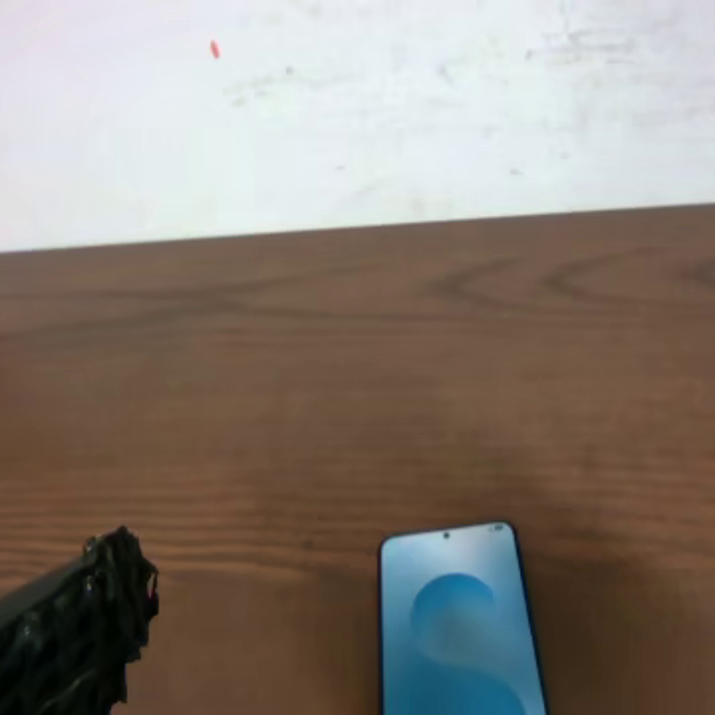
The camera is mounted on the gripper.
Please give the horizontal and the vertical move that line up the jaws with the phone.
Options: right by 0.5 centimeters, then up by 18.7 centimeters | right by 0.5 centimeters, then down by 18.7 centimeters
right by 0.5 centimeters, then down by 18.7 centimeters
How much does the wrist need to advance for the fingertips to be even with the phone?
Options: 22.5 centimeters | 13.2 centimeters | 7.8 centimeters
13.2 centimeters
